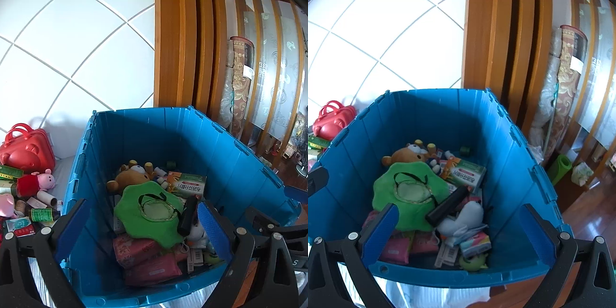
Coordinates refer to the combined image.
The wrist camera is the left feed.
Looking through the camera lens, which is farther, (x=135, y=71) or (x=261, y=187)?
(x=135, y=71)

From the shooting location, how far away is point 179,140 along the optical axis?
668 millimetres

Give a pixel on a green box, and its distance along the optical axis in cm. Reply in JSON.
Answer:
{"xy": [187, 185], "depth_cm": 48.4}

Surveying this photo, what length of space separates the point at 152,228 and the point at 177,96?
0.700 meters

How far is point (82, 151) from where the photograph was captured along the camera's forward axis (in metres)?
0.271

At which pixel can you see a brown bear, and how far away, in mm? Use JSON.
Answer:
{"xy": [131, 176], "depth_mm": 436}

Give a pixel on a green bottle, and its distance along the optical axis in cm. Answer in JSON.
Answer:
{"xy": [42, 214], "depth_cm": 36.5}

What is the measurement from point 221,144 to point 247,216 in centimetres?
30.9

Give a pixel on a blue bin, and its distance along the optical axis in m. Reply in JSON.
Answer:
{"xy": [143, 132], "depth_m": 0.604}

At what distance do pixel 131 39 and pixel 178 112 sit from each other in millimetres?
476

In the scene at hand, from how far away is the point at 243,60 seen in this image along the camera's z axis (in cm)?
77.0

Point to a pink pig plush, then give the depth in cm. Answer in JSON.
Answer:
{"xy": [36, 182], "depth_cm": 46.3}

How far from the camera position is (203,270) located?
0.303 metres

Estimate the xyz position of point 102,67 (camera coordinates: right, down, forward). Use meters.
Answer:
(-0.250, -0.437, 0.605)

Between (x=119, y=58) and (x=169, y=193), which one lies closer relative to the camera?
(x=169, y=193)

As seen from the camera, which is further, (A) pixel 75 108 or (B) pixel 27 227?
(A) pixel 75 108

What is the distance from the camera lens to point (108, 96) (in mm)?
706

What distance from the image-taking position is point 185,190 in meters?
0.480

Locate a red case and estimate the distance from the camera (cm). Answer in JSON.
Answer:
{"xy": [24, 154], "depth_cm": 46.3}

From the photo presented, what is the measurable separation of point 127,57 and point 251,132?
131.1cm

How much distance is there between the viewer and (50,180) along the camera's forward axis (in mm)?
496

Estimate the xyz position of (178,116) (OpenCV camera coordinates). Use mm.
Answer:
(107, -163, 613)

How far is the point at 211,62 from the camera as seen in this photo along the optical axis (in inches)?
27.69
